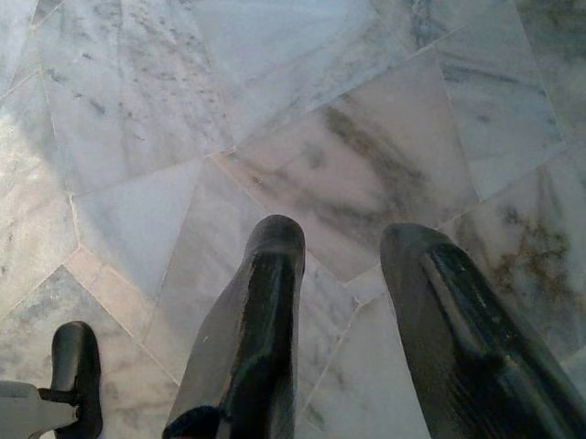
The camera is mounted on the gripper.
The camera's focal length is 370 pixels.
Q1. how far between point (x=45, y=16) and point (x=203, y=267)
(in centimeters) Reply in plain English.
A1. Looks like 57.1 cm.

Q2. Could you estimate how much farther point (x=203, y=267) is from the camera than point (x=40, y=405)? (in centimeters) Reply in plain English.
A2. Approximately 16.8 cm.

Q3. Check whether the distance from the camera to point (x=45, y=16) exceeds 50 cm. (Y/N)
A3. Y

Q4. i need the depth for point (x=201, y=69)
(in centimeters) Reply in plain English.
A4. Point (x=201, y=69) sits about 70.0 cm away.

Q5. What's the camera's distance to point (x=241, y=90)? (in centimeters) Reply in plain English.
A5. About 69.8 cm.

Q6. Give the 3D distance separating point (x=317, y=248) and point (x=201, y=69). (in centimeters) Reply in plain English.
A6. Close to 40.3 cm.

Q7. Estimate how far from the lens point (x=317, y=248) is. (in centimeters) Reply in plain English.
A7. It's about 66.6 cm away.

